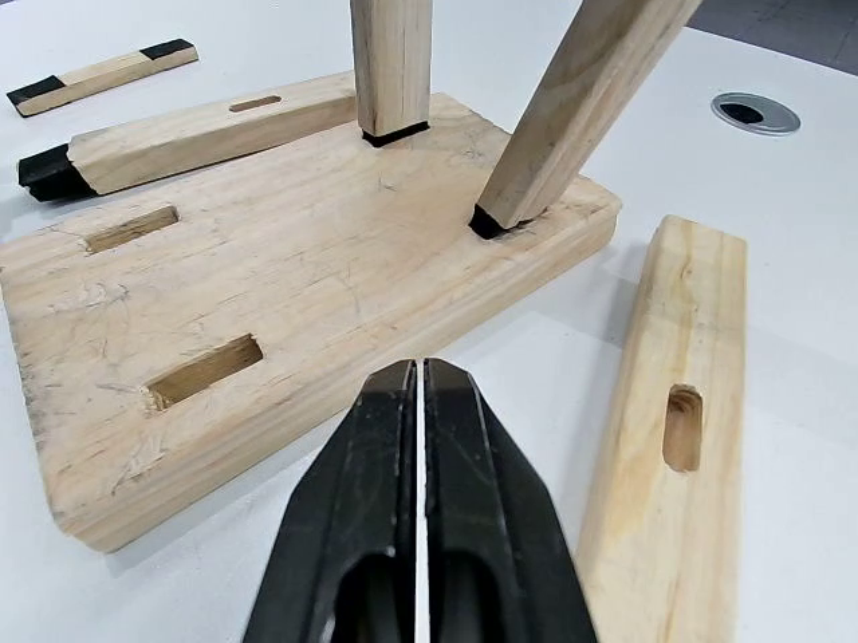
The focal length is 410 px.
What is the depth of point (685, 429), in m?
0.131
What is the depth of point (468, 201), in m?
0.184
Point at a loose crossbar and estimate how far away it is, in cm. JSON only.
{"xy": [103, 73], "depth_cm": 29.3}
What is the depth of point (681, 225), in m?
0.185
